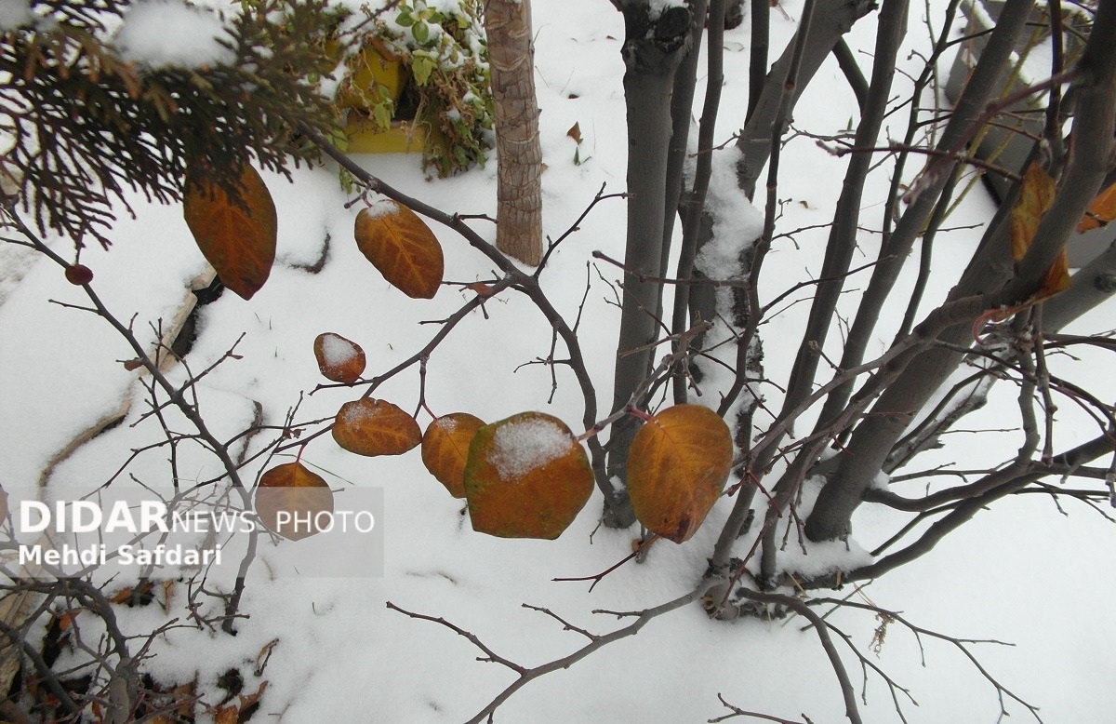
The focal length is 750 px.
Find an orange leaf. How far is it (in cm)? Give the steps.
Position in the image: (679, 469)
Opposite edges: (659, 534), (697, 405)
Size in pixels = √((697 − 659)² + (534 − 405)²) = 134 px
Real size ≈ 7.1 cm
Depth = focal length × real size / size in pixels = 750 × 7.1 / 134 = 39.7 cm
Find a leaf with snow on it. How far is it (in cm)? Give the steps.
Position in the image: (525, 477)
Opposite edges: (473, 525), (573, 435)
Size in pixels = √((573 − 473)² + (525 − 435)²) = 135 px
Real size ≈ 6.9 cm
Depth = focal length × real size / size in pixels = 750 × 6.9 / 135 = 38.3 cm
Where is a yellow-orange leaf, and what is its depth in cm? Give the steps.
Position in the image: (1029, 227)
Opposite edges: (1028, 167), (1049, 296)
Size in pixels = √((1049 − 1028)² + (296 − 167)²) = 131 px
Real size ≈ 6.9 cm
Depth = focal length × real size / size in pixels = 750 × 6.9 / 131 = 39.5 cm
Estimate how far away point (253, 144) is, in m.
0.33
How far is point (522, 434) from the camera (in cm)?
38.2
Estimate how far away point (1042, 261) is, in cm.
39.4
